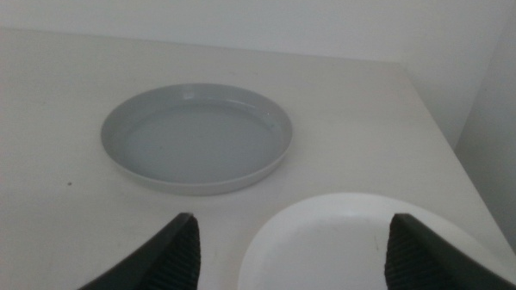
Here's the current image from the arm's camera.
Measure the sideways offset of the grey bowl at [195, 136] from the jaws. I need it in mm. I'd say 92mm left.
What's the along-axis gap between the gripper tips and the grey bowl at [195, 136] (mm)? 286mm ahead.
